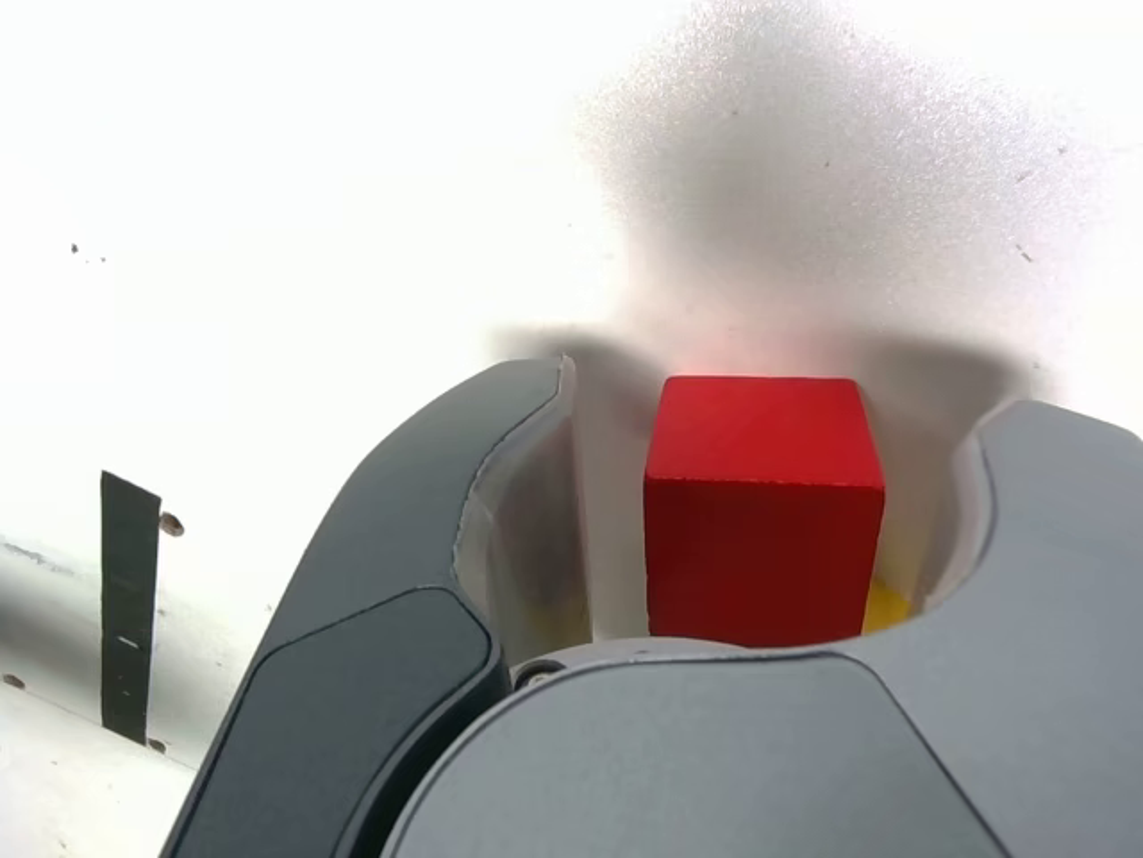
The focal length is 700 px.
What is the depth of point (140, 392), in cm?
19.1
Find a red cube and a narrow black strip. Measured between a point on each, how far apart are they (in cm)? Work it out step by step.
Red cube: pixel (767, 510), depth ≈ 12.0 cm
Narrow black strip: pixel (125, 608), depth ≈ 24.4 cm
Offset across the image ≈ 19.6 cm
Depth offset = 24.4 - 12.0 = 12.4 cm
Straight-line distance = √(offset across the image² + depth offset²) = √(19.6² + 12.4²) = 23.2 cm
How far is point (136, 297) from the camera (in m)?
0.175
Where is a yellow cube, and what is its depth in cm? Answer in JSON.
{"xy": [883, 608], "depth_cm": 16.8}
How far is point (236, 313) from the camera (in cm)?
17.0
